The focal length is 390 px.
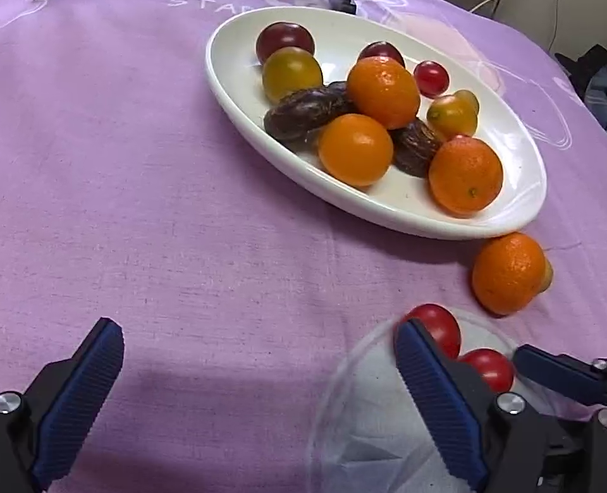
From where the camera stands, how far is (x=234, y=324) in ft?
0.518

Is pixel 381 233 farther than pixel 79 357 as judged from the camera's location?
Yes

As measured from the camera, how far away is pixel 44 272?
0.463 ft

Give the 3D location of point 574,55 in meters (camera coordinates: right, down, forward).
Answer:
(1.033, -0.668, 1.053)

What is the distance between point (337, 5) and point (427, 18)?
5.55 inches

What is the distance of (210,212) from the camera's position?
0.607ft

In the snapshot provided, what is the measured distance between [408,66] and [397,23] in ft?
0.401

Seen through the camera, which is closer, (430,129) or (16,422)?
(16,422)

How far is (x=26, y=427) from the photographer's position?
0.062 metres

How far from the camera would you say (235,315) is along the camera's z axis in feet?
0.526

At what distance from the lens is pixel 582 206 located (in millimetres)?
300

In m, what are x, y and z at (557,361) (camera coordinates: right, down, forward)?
(0.126, 0.057, 0.155)

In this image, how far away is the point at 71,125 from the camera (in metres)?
0.188

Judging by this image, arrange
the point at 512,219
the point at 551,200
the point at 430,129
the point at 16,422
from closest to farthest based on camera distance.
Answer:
1. the point at 16,422
2. the point at 512,219
3. the point at 430,129
4. the point at 551,200

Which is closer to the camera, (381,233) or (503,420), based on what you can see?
(503,420)

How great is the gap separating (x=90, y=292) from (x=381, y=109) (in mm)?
166

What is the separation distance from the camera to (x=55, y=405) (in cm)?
6.9

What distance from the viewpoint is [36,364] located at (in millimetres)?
120

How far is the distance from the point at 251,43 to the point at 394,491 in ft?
0.941

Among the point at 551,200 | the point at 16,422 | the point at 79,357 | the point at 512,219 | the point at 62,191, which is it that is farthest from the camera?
the point at 551,200

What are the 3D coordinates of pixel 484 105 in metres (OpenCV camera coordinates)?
(0.164, -0.122, 0.305)

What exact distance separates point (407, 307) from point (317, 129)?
0.101m

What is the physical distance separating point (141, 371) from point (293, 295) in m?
0.073
